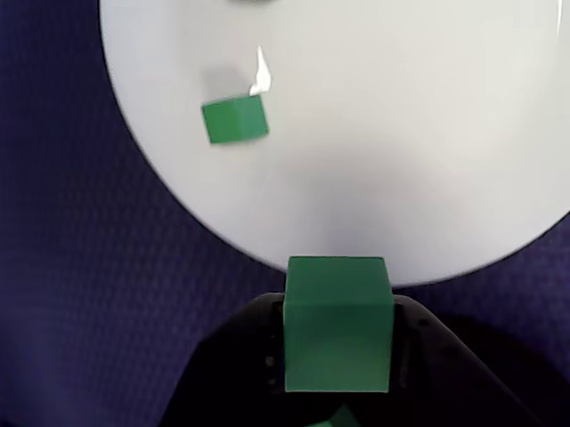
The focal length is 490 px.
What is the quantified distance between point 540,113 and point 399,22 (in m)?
0.075

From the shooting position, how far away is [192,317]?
0.903 feet

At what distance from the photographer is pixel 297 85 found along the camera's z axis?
0.769 ft

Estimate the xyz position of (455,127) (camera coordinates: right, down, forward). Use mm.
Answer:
(60, -37, 208)

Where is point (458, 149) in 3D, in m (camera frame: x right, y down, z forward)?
(0.061, -0.028, 0.210)

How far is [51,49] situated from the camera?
0.256m

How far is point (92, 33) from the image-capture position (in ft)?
0.811

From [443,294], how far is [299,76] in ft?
0.422

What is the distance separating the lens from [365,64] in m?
0.219

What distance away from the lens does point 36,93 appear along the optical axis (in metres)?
0.266

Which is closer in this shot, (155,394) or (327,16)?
(327,16)

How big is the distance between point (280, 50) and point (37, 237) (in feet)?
0.712

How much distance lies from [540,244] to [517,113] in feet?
0.199

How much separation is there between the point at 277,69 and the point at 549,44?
0.438ft

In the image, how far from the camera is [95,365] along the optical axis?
315 mm

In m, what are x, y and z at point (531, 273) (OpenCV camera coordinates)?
(0.099, 0.030, 0.210)

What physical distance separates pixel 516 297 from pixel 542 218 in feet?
0.161

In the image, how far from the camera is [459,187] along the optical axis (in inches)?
8.31

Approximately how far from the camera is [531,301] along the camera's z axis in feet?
0.698

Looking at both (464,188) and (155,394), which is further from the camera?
(155,394)

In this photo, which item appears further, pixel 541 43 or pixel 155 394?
pixel 155 394
